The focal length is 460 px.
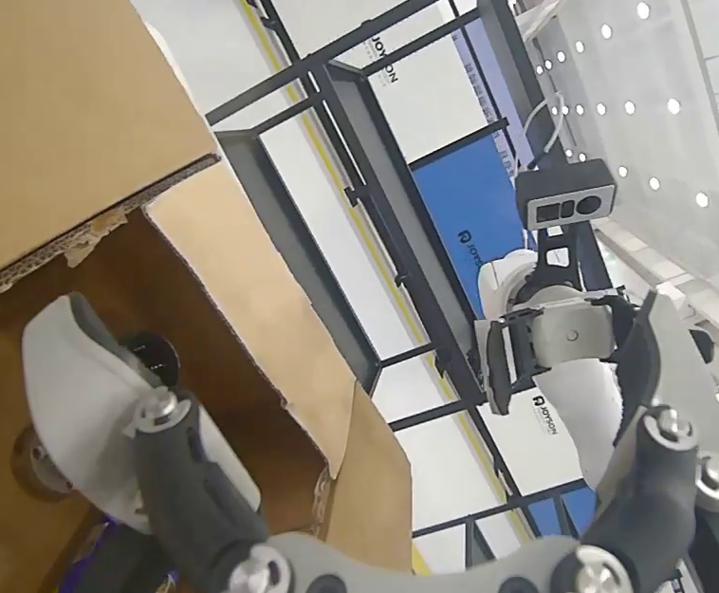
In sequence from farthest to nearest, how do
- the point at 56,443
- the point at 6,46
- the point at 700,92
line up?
the point at 700,92 > the point at 6,46 > the point at 56,443

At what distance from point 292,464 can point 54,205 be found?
0.811ft

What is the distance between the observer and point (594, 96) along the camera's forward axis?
254.16 inches

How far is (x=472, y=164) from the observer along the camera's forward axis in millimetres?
2923

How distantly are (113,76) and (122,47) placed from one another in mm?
29

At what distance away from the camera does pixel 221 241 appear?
1.052 feet

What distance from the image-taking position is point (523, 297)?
14.85 inches

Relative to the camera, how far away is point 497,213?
302.0 cm

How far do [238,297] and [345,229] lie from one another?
112.78 inches

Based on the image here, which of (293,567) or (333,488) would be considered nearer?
(293,567)

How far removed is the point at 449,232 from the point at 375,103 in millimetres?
2088

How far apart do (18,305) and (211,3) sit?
8.525 feet

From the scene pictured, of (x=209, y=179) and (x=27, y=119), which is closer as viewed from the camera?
(x=27, y=119)

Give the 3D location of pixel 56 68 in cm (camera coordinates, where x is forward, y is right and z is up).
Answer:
(23.0, -14.7, 11.1)

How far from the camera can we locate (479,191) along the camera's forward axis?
2.98m

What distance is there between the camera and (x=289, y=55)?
9.607 ft

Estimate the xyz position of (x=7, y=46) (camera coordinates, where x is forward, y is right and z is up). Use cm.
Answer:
(20.7, -15.6, 11.0)

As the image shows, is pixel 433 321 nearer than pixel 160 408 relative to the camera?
No

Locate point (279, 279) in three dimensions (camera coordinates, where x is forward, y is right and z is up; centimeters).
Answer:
(38.2, -6.4, 1.4)

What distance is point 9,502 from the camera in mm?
295

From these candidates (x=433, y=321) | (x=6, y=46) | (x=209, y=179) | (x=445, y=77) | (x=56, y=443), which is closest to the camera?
(x=56, y=443)

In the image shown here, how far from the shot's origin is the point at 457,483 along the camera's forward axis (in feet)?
10.06

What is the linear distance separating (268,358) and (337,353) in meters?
0.11
